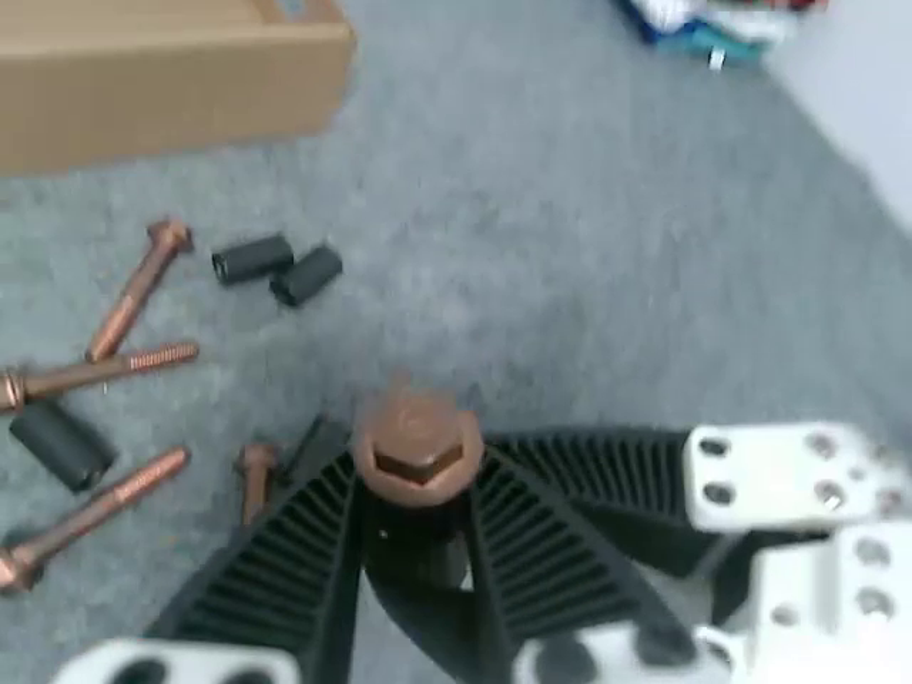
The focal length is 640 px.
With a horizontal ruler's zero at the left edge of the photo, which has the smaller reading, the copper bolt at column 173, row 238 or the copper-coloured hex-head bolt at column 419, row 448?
The copper bolt.
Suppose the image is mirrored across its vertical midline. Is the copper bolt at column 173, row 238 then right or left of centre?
Right.
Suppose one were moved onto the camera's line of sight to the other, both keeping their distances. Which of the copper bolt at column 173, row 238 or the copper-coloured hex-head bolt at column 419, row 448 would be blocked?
The copper bolt.
